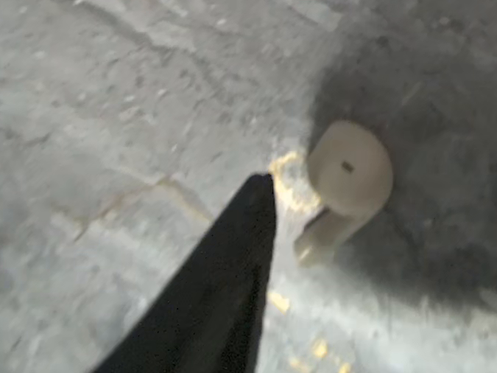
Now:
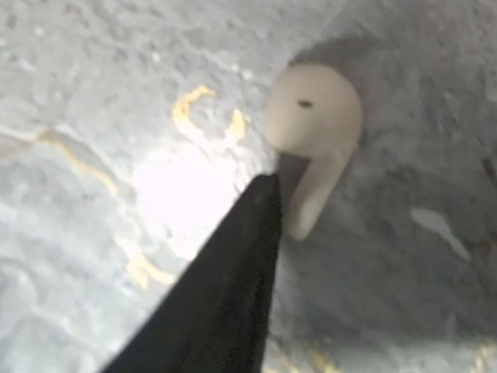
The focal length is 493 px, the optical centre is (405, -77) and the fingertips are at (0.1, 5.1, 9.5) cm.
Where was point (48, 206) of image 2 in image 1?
[163, 242]
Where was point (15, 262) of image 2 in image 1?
[136, 287]
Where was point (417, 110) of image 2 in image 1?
[486, 193]
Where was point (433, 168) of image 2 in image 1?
out of view
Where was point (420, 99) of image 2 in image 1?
[489, 183]
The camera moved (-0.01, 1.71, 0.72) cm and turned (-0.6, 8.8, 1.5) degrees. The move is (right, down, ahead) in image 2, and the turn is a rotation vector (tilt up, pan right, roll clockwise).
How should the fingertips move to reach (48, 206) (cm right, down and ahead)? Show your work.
Match in image 1: (163, 242)
Lens distortion: small, but non-square pixels can throw off triangulation
Depth by eye ≈ 9.8 cm
Right of the camera ≈ -7.1 cm
Down from the camera ≈ 5.2 cm
From the fingertips = (right, down, depth) − fingertips = (-7.1, 5.2, 9.8) − (0.1, 5.1, 9.5) = (-7.2, 0.1, 0.3) cm
Is that point where the fingertips would close? no
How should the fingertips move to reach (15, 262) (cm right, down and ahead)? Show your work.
Match in image 1: (136, 287)
Lens distortion: small, but non-square pixels can throw off triangulation
Depth by eye ≈ 9.7 cm
Right of the camera ≈ -7.7 cm
Down from the camera ≈ 6.2 cm
From the fingertips = (right, down, depth) − fingertips = (-7.7, 6.2, 9.7) − (0.1, 5.1, 9.5) = (-7.8, 1.1, 0.2) cm
Is that point where the fingertips would close? no
